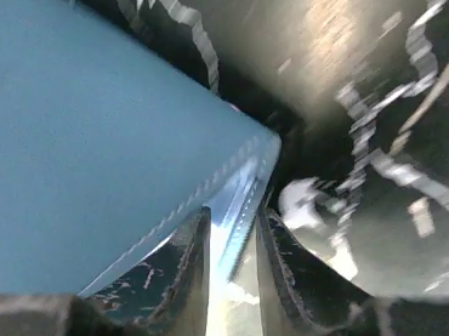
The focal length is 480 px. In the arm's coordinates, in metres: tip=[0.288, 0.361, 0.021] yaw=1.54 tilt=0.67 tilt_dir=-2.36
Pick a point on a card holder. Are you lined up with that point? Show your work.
Card holder: pixel (32, 143)
Going straight down, the gripper lands at: (234, 222)
Gap right in the picture ≈ -0.033 m
Gap up in the picture ≈ 0.035 m
Picture right, in the arm's axes = (cos(yaw), sin(yaw)) = (cos(1.54), sin(1.54)) = (0.031, 1.000)
Picture up, in the arm's axes = (-sin(yaw), cos(yaw)) = (-1.000, 0.031)
Move = gap right × picture right + gap up × picture up = -0.033 × (0.031, 1.000) + 0.035 × (-1.000, 0.031) = (-0.036, -0.032) m
Target = tip + move = (0.288, 0.361) + (-0.036, -0.032) = (0.252, 0.329) m
Distance to move = √((-0.036)² + (-0.032)²) = 0.048 m
Lined up (within 0.02 m)? 0.048 ≥ 0.02, so no
